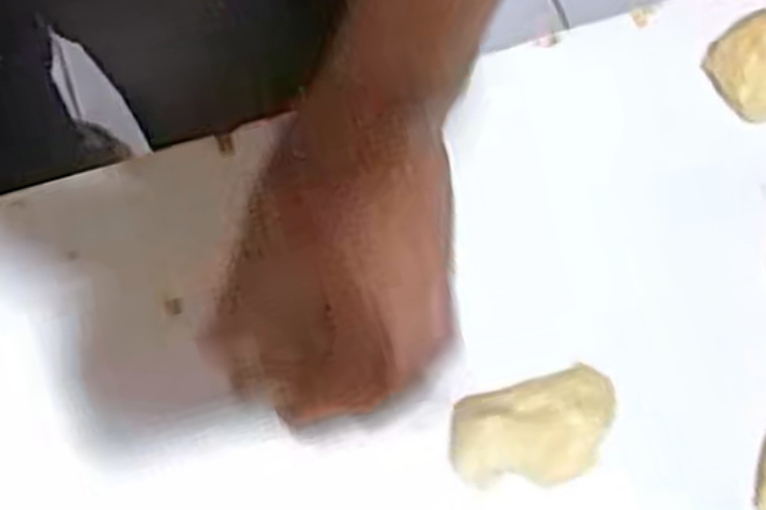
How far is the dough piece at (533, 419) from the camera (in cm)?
45.6
